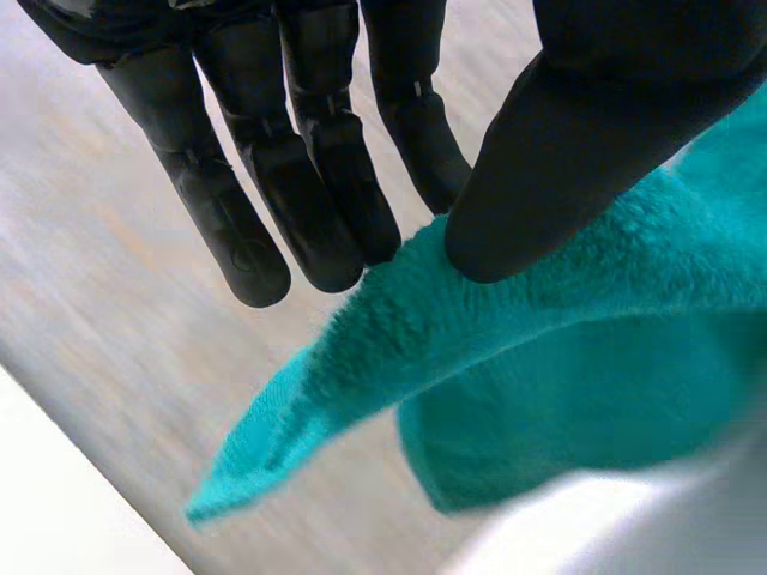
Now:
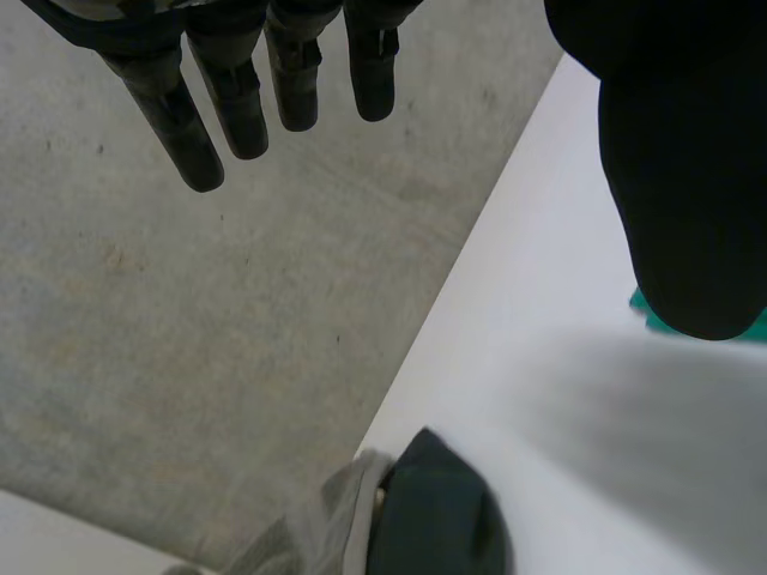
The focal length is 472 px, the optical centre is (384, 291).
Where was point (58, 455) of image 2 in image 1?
[163, 462]
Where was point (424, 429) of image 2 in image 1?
out of view
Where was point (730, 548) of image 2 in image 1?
out of view
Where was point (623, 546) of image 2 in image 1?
out of view
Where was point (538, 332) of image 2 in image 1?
out of view
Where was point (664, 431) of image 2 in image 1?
out of view
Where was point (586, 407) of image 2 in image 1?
out of view
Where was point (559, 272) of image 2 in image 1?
out of view
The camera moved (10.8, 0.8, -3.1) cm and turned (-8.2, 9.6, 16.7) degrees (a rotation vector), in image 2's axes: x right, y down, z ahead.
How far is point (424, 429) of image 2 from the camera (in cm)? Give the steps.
Match in image 1: out of view, so can't triangulate
Depth by eye ≈ 44.5 cm
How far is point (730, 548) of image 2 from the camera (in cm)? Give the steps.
Match in image 1: out of view, so can't triangulate
Depth by eye ≈ 17.8 cm
